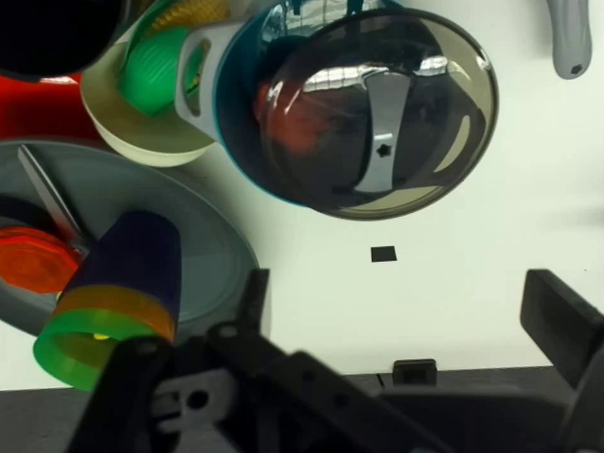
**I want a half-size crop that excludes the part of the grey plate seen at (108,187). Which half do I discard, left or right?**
left

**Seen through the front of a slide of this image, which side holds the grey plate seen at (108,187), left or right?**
left

